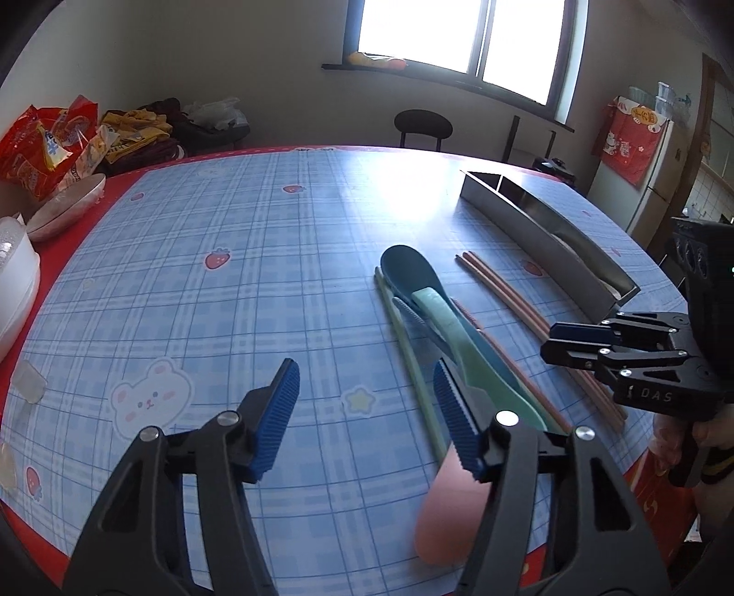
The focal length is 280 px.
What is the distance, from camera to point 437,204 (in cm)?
35.8

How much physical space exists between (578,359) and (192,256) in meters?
0.325

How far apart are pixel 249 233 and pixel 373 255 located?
126mm

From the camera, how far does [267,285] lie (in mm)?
214

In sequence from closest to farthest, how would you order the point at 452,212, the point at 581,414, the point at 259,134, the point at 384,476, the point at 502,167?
the point at 384,476 < the point at 581,414 < the point at 452,212 < the point at 502,167 < the point at 259,134

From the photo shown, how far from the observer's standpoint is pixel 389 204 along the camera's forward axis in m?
0.337

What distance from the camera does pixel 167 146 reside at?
0.540m

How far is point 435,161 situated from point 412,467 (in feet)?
1.760

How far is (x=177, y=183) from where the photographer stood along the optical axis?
1.155 ft

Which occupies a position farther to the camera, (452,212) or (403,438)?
(452,212)

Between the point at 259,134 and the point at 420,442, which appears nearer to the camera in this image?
the point at 420,442

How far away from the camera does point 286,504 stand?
10.7 centimetres

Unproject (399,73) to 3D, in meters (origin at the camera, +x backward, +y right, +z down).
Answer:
(-0.951, 0.141, -0.969)

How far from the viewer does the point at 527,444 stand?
0.198 feet

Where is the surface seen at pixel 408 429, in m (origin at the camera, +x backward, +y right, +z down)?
(-0.145, 0.024, 0.076)

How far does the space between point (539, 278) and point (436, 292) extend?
6.03 inches

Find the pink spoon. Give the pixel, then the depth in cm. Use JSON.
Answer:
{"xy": [442, 508], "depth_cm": 9.8}

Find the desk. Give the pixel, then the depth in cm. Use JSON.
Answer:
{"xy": [256, 284], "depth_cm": 21.3}

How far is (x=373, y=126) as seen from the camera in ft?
3.660
